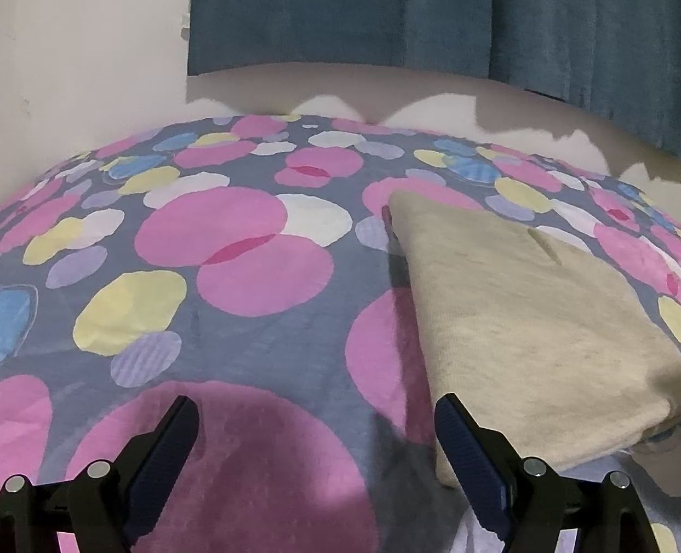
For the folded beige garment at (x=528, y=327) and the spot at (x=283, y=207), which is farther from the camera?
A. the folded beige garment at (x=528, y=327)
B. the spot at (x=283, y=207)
B. the spot at (x=283, y=207)

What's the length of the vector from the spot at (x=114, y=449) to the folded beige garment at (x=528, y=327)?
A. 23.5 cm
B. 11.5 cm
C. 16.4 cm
A. 23.5 cm

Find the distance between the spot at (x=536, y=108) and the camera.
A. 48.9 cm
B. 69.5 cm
B. 69.5 cm

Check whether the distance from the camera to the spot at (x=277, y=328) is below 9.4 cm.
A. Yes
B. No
B. No

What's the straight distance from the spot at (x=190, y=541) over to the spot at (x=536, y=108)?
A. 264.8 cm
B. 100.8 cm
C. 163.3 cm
B. 100.8 cm

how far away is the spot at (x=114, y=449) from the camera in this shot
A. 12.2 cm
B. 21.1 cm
A. 12.2 cm

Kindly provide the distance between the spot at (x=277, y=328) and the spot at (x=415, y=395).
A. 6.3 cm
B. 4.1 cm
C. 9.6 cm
C. 9.6 cm

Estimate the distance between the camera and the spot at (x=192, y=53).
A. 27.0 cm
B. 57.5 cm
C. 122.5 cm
B. 57.5 cm

